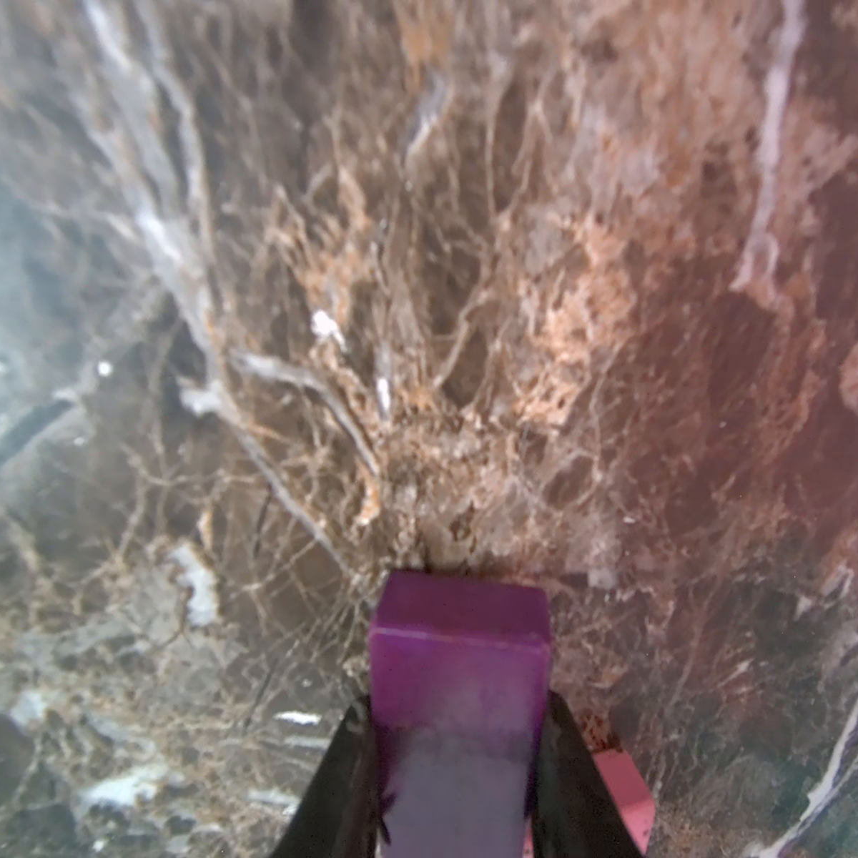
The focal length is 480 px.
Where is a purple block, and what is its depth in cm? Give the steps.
Position in the image: (457, 633)
Edge pixels: (372, 714), (543, 714)
Span in pixels = 543 - 372 = 171 px
True span ≈ 2.8 cm
Depth = focal length · true span / span in pixels = 480 · 2.8 / 171 = 7.9 cm
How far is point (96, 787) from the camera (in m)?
0.09
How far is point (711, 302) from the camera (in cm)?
8.3
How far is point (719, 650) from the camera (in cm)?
12.1
